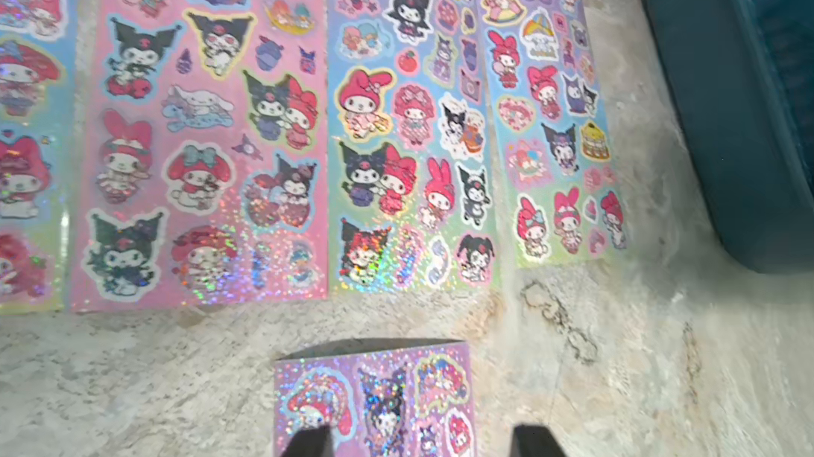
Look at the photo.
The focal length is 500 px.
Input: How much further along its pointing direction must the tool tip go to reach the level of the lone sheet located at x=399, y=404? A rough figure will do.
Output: roughly 81 mm
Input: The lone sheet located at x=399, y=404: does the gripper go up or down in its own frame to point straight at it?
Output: down
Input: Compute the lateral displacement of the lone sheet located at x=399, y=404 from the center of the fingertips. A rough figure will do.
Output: 9 mm left
